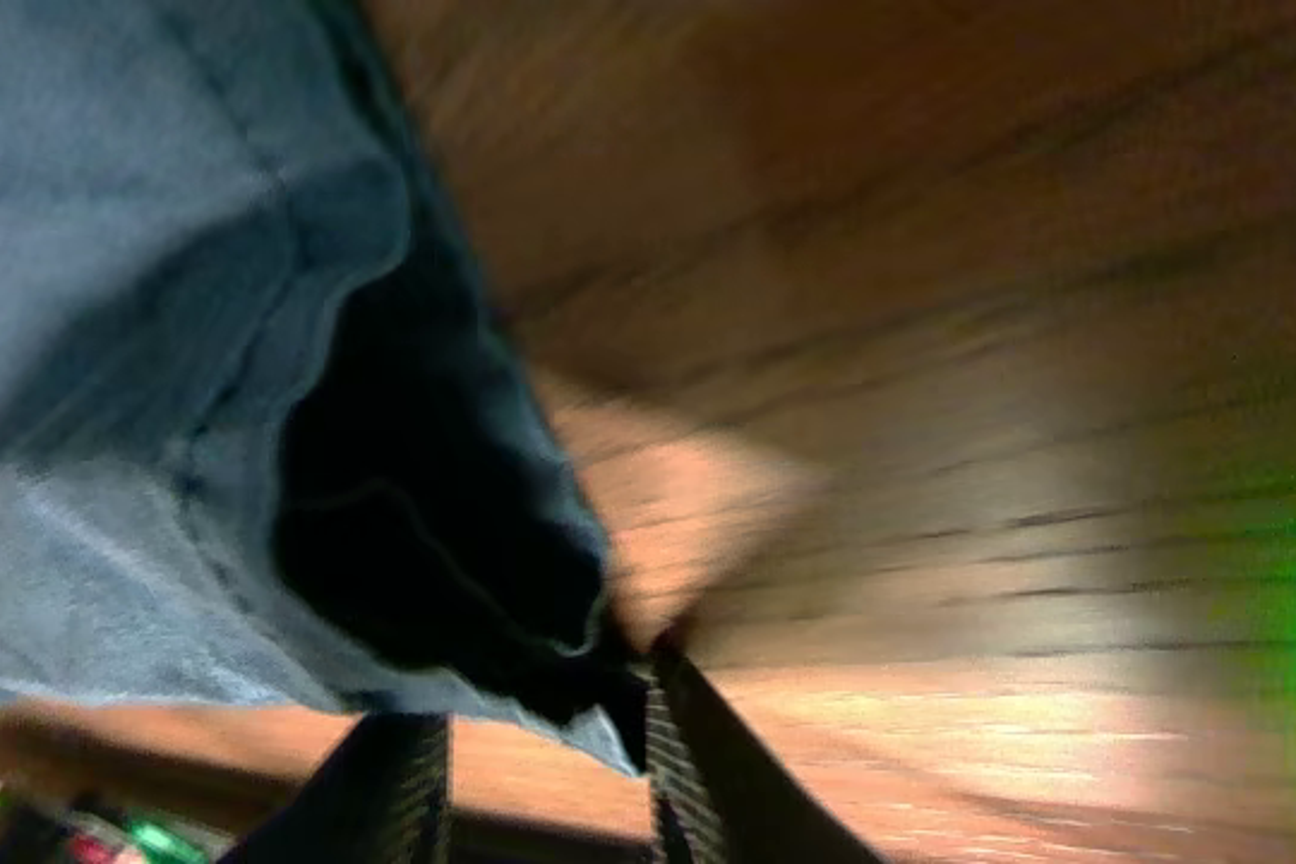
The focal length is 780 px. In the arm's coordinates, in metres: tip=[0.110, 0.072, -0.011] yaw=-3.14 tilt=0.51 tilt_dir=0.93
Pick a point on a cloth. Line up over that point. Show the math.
Cloth: pixel (178, 469)
Spot straight below the gripper: (545, 714)
Gap right in the image ≈ -0.037 m
Gap up in the image ≈ 0.035 m
Image right, in the arm's axes = (cos(yaw), sin(yaw)) = (cos(-3.14), sin(-3.14)) = (-1.000, -0.002)
Image up, in the arm's axes = (-sin(yaw), cos(yaw)) = (0.002, -1.000)
Move = gap right * image right + gap up * image up = -0.037 * (-1.000, -0.002) + 0.035 * (0.002, -1.000) = (0.037, -0.035) m
Goal = tip + move = (0.110, 0.072) + (0.037, -0.035) = (0.147, 0.037) m
Distance to move = sqrt(0.037^2 + (-0.035)^2) = 0.051 m
Lined up before moving (within 0.02 m)? 0.051 >= 0.02, so no
